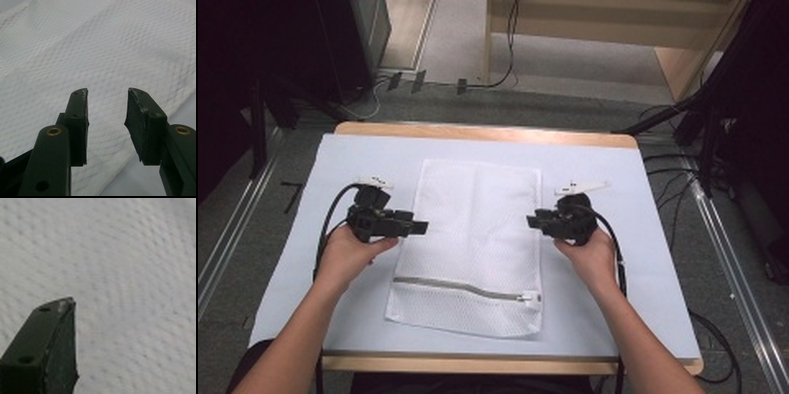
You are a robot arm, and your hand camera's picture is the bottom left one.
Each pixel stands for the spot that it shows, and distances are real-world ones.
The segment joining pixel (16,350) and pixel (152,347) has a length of 10cm.
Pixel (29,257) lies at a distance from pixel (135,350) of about 6cm.
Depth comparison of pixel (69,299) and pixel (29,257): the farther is pixel (29,257).
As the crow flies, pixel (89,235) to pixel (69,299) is 9cm.
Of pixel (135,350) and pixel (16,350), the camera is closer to pixel (16,350).
